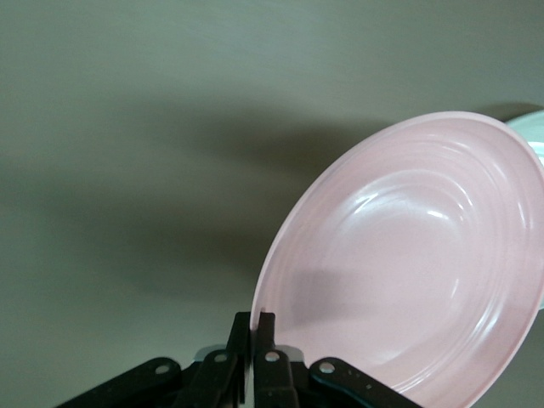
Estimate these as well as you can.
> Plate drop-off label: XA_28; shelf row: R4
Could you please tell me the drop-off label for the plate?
The drop-off label for the plate is XA_28.
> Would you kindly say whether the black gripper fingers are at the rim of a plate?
Yes, they are.
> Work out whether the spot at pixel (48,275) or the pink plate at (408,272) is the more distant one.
The spot at pixel (48,275).
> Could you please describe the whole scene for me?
A glossy, pale pink plate is at the tips of a black two-fingered gripper. Part of a pale mint-coloured object shows behind it at the right edge. The background is a plain grey-green surface with a soft, dark shadow across it.
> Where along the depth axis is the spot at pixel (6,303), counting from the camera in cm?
31.0 centimetres.
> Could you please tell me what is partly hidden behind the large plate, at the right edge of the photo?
A pale mint-coloured object that looks like another plate is partly hidden behind the large plate.
